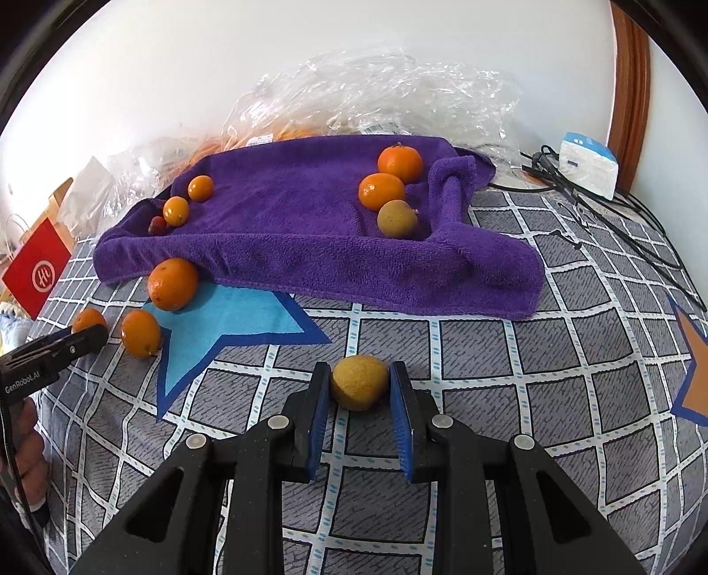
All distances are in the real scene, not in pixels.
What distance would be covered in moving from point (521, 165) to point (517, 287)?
0.813 ft

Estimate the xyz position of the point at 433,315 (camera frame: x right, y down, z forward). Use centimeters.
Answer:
(4.0, 0.8, 14.4)

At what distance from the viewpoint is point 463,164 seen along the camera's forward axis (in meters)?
0.17

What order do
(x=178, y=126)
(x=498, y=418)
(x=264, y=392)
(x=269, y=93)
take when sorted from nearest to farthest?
(x=498, y=418), (x=264, y=392), (x=269, y=93), (x=178, y=126)

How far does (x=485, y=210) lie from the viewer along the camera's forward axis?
0.21m

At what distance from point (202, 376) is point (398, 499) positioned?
0.12m

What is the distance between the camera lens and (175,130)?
1.306 feet

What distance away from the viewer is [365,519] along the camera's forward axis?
8.1 cm

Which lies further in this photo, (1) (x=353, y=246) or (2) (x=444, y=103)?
(2) (x=444, y=103)

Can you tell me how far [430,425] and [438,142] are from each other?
0.891ft

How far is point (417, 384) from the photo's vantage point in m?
0.12

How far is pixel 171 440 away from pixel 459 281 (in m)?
0.17

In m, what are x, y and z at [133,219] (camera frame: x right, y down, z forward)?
(-0.253, -0.091, 0.218)

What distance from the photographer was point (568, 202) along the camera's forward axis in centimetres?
21.5

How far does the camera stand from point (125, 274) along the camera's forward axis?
0.632 ft

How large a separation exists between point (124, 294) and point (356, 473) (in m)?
0.25

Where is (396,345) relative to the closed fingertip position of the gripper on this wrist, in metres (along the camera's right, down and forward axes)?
(0.017, -0.014, 0.006)

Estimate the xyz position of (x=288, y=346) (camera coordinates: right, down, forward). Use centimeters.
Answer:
(-3.8, 2.4, 14.1)

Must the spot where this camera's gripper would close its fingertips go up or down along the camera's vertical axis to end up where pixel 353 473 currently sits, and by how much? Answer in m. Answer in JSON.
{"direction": "down", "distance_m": 0.034}

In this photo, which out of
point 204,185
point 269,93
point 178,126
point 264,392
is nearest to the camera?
point 264,392

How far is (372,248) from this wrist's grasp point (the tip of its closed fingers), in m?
0.06

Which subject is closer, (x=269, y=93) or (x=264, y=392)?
(x=264, y=392)

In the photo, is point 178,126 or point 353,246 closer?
point 353,246

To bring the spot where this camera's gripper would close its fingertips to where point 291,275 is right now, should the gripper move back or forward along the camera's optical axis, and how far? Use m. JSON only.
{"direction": "forward", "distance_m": 0.025}

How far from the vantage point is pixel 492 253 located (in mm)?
124

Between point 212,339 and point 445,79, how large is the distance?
0.39 meters

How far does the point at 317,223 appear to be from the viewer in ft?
0.67
